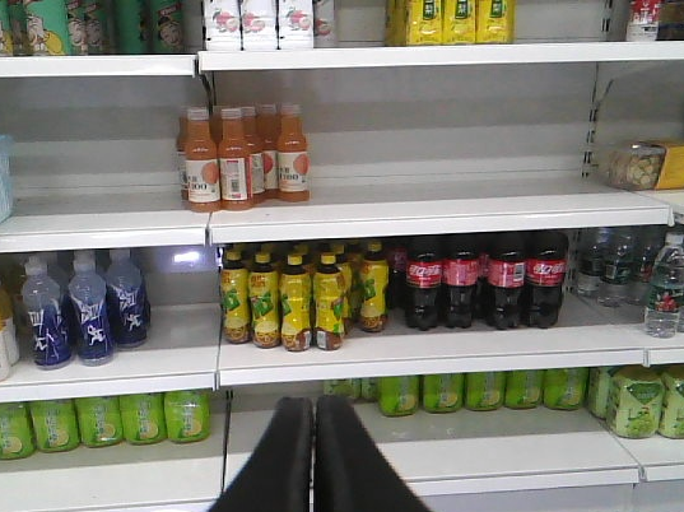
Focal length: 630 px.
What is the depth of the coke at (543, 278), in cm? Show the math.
Actual size: about 8.3 cm
Edges: (526, 277), (563, 281)
Size in the image = sqrt((563 - 526)^2 + (281 - 277)^2) = 37 px
Distance from the camera = focal length * actual size / size in the image = 630 * 8.3 / 37 = 141.3 cm
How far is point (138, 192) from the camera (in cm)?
143.7
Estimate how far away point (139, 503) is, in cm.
127.9
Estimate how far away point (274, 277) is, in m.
1.298
